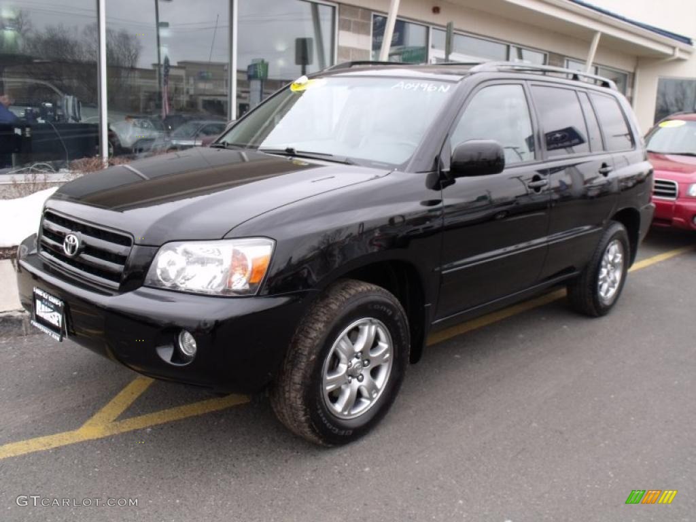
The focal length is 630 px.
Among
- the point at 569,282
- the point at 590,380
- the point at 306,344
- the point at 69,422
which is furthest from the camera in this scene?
the point at 569,282

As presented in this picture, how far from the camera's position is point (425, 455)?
308 cm

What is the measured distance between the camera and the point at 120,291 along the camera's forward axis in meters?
2.68

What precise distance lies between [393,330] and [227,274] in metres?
0.97

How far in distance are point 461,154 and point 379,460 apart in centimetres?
159

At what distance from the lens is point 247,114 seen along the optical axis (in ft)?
14.9

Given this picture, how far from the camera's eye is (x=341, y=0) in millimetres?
10031

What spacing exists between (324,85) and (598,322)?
2899 millimetres

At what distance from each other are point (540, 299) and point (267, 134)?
3042 millimetres

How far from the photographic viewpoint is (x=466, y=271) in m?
3.57

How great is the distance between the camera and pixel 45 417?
3328 mm

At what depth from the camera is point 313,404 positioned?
285cm

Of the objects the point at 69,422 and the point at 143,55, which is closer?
the point at 69,422

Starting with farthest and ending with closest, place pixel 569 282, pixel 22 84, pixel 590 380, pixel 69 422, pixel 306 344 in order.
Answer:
pixel 22 84, pixel 569 282, pixel 590 380, pixel 69 422, pixel 306 344

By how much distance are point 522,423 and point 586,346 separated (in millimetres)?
1431

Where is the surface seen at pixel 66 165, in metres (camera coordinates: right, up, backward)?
(-3.47, 1.18, -7.80)

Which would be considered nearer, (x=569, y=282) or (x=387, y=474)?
(x=387, y=474)

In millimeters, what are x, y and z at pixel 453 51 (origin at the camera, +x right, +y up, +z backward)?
(2017, 4015, -12180)

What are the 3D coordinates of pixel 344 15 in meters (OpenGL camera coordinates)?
(-0.05, 3.97, -10.27)

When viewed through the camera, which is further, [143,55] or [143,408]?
[143,55]

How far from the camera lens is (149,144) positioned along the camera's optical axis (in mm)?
8539

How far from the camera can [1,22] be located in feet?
23.3

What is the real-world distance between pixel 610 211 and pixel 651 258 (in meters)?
3.14
